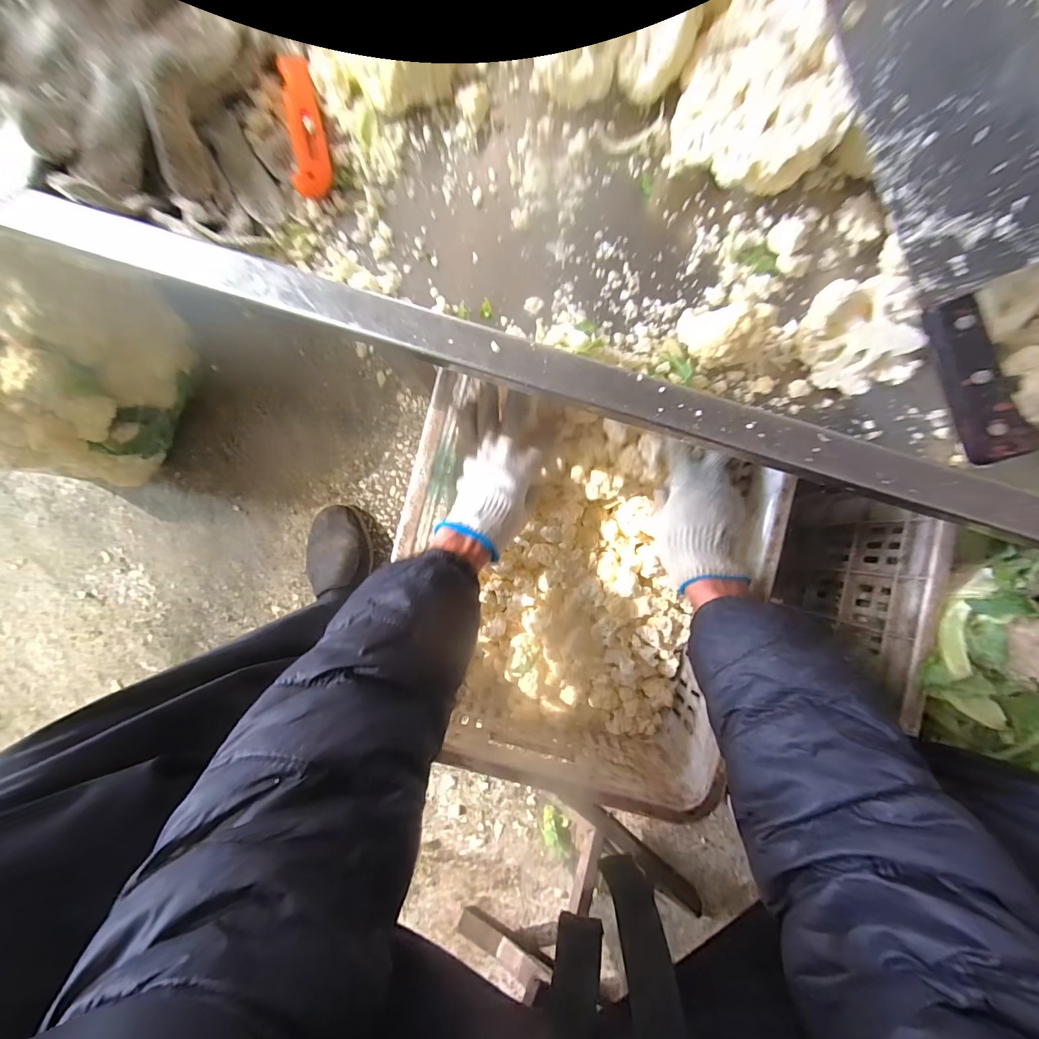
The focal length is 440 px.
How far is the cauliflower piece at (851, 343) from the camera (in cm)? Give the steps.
Edge pixels: (795, 342), (925, 342)
Real size across the view: about 8.4 cm
Apparent size = 925 - 795 = 130 px
Distance = focal length * real size / apparent size = 440 * 8.4 / 130 = 28.4 cm
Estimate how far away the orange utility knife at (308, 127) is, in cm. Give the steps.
Edge pixels: (297, 56), (315, 200)
Real size across the view: about 10.2 cm
Apparent size = sqrt((315 - 297)^2 + (200 - 56)^2) = 145 px
Distance = focal length * real size / apparent size = 440 * 10.2 / 145 = 31.0 cm
